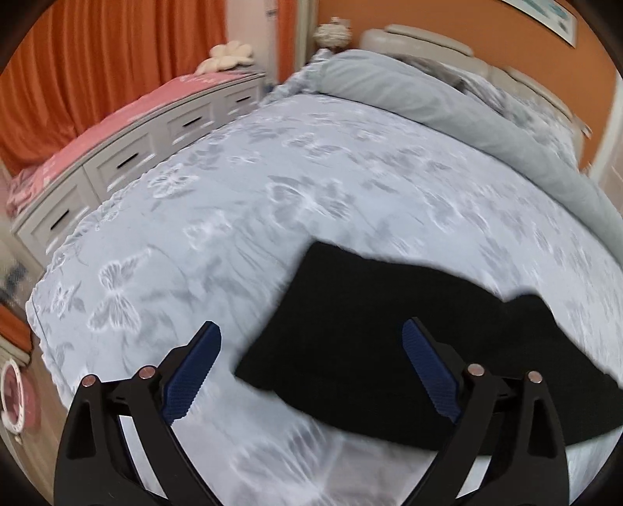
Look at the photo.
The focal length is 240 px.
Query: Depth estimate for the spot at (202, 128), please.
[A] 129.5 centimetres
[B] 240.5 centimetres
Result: A
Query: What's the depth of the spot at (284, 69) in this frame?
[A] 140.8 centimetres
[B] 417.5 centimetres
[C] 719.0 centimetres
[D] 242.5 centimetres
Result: A
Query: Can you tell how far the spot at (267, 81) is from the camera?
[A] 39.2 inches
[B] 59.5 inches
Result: B
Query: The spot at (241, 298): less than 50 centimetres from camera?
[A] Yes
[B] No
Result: A
